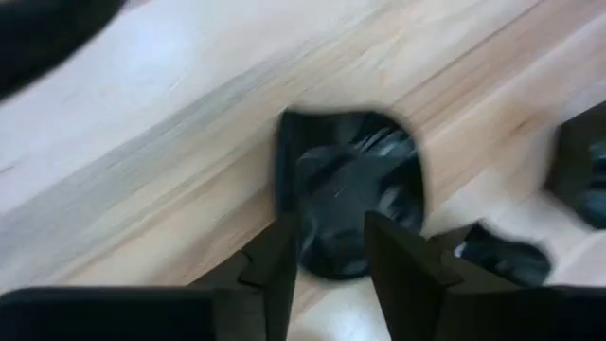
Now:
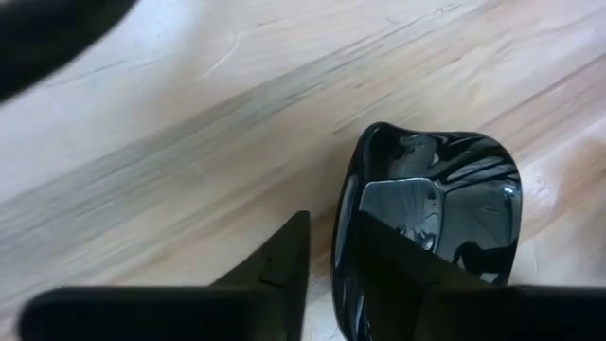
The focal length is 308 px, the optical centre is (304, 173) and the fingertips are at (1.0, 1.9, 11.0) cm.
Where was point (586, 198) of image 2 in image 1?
[506, 151]
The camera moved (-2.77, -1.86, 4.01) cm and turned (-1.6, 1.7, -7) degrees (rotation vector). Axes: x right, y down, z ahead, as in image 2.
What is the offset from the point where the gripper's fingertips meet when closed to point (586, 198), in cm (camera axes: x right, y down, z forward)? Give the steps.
In image 1: (506, 151)
Lens distortion: small
Without the rotation = (506, 151) rotated by (1.6, -1.7, 7) degrees = (495, 167)
Parallax in x = 495 - 586 = -91 px
Pixels from centre = 495 - 304 = 191 px
Depth = (focal length * move right - pixels from centre * move ahead) / parallax = (308 * (-2.77) - 191 * 4.01) / (-91) = (-853.16 - 765.91) / (-91) = -1619.07 / (-91) = 17.8 cm
Right of the camera: about 16.5 cm
Down from the camera: about 1.4 cm
From the fingertips = (right, down, depth) - fingertips = (16.5, 1.4, 17.8) - (1.0, 1.9, 11.0) = (15.5, -0.5, 6.8) cm
Between the fingers? no
